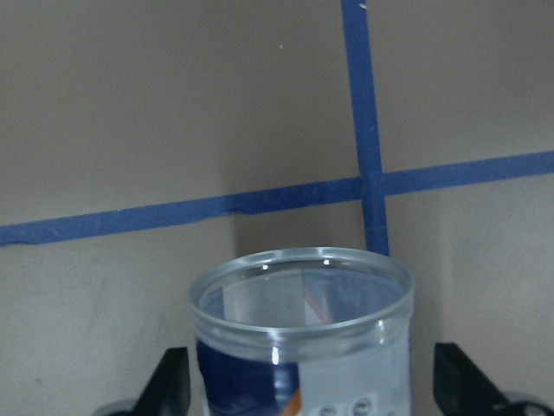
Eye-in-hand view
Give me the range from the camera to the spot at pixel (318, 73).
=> 6.4 in
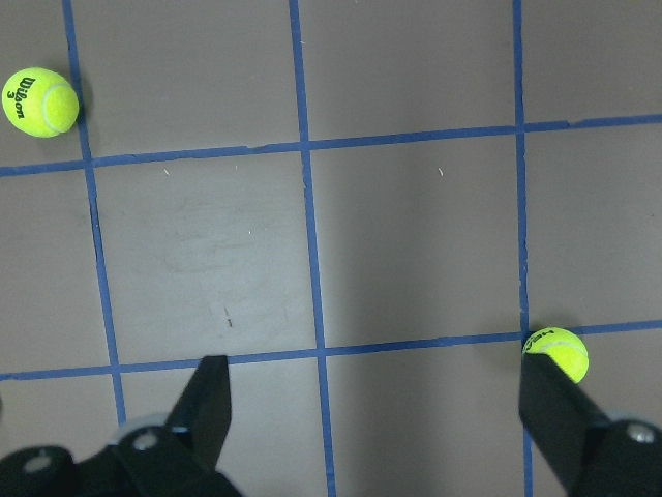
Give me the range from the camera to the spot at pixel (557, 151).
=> 21.2 in
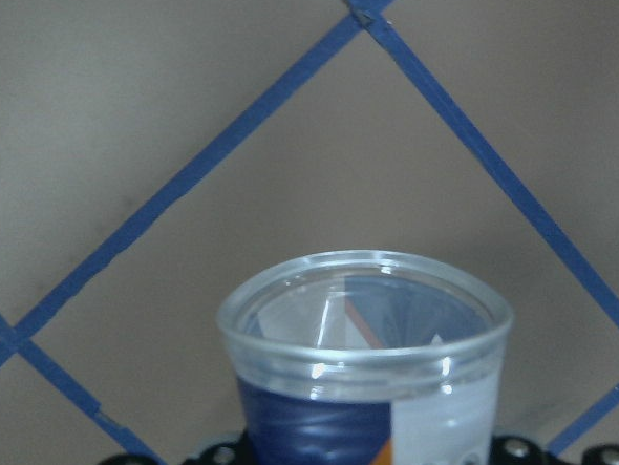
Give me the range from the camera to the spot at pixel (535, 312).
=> 10.1 in
